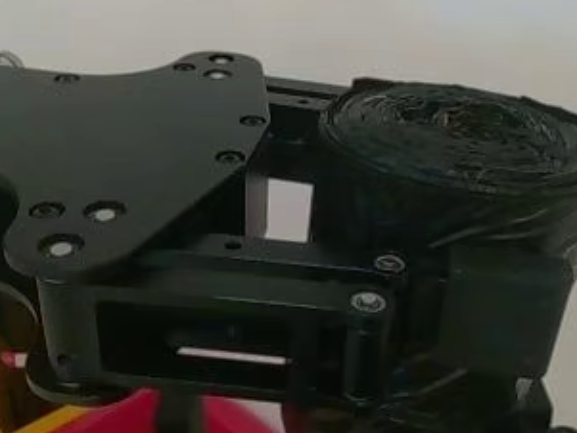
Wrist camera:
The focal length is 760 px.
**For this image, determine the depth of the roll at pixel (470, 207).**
about 10.6 cm

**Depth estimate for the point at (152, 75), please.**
about 15.7 cm

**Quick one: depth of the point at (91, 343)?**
about 10.6 cm

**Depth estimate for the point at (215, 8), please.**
about 38.7 cm

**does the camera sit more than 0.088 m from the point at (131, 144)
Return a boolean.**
true

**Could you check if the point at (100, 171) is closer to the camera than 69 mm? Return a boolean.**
false

